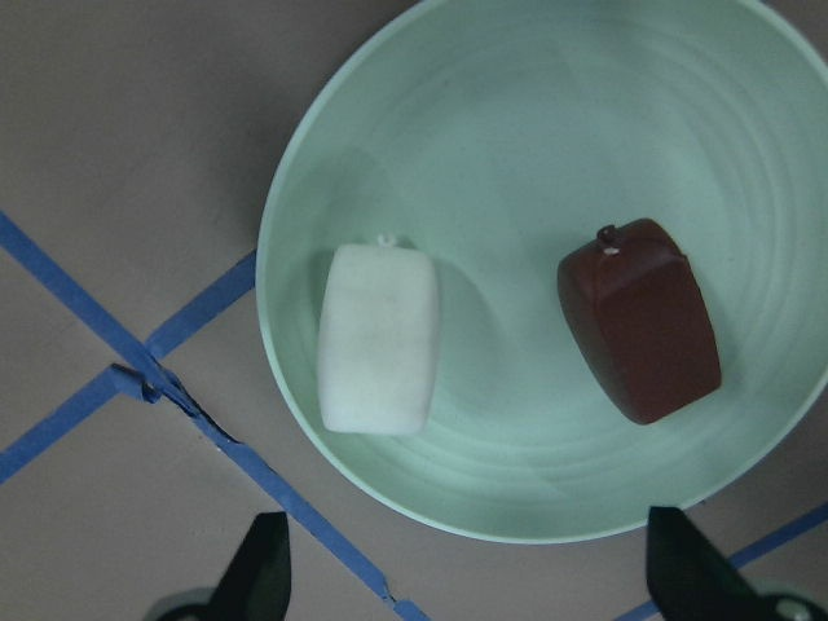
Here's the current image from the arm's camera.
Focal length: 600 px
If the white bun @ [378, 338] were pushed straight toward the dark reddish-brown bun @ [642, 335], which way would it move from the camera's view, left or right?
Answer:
right
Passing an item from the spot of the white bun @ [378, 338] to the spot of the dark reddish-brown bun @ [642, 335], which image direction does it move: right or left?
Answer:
right
